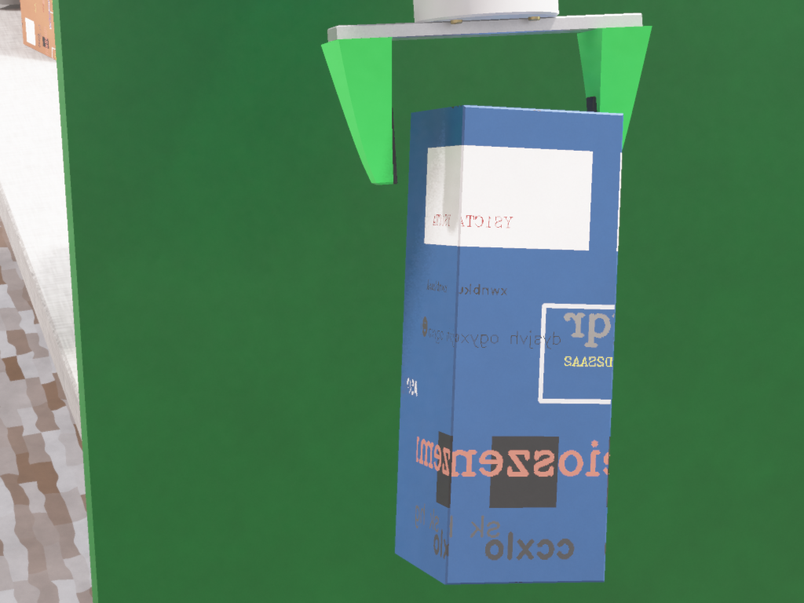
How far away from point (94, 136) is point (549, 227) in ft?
0.91

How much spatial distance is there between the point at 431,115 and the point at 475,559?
0.19m

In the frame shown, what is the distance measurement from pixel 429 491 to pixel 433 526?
0.58 inches

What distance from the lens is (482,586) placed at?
119.3cm

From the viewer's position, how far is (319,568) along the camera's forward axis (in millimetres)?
1147

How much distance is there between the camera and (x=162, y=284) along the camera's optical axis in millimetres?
1027

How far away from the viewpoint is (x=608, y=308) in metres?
0.81

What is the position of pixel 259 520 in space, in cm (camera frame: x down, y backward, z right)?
(12.3, -111.7, -8.0)

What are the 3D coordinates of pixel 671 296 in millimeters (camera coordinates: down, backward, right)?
(-3, -1138, 155)

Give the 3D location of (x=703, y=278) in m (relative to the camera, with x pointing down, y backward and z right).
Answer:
(-0.013, -1.140, 0.173)

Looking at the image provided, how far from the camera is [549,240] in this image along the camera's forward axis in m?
0.81

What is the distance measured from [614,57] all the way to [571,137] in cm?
5.2

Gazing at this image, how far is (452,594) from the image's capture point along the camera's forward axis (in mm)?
1188

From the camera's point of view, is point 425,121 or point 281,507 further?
point 281,507

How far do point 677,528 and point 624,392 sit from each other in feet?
0.38

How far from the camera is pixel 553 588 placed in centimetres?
121.2

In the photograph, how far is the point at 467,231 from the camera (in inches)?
31.30

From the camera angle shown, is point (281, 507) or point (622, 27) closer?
point (622, 27)

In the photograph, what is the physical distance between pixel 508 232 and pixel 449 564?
0.14 metres

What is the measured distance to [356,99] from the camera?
0.81m
